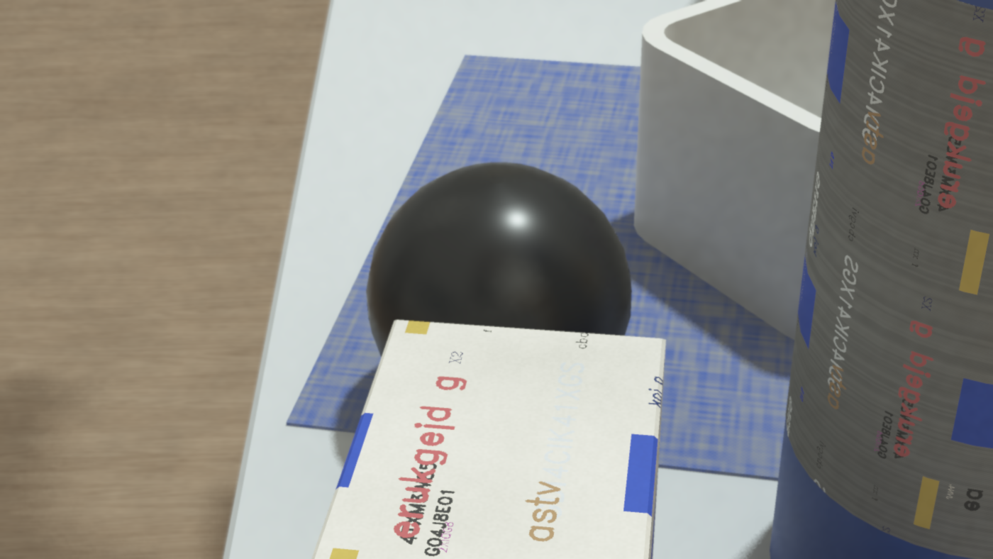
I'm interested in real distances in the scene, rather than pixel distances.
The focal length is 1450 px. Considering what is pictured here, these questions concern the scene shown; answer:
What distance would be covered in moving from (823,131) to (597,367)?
0.212 ft

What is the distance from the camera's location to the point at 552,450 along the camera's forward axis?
272 millimetres

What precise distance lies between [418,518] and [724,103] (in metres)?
0.18

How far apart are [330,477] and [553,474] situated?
11.0cm

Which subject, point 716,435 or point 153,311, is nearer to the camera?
point 716,435

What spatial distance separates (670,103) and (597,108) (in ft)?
0.36

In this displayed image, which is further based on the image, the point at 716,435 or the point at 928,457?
the point at 716,435

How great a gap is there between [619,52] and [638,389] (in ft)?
0.98

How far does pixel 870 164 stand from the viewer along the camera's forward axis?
0.828ft

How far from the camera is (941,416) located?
263mm

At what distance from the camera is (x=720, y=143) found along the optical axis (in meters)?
0.40

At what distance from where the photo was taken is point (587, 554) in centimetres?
24.9

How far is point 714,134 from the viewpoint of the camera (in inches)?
15.86

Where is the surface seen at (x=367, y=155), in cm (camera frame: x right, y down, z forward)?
(-4.4, -4.3, 49.9)

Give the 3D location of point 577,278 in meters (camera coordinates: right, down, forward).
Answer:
(0.019, 0.000, 0.339)

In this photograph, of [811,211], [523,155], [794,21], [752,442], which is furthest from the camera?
[523,155]

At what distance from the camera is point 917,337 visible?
10.17 inches

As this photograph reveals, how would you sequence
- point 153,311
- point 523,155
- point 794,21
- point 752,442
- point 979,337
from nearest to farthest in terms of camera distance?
point 979,337 < point 752,442 < point 794,21 < point 523,155 < point 153,311

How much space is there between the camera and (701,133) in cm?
40.7

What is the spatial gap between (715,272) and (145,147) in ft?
5.09

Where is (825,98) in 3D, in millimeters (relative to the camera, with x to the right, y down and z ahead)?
(61, -34, 269)

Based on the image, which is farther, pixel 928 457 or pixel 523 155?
pixel 523 155

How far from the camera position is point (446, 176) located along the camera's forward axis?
35.6cm
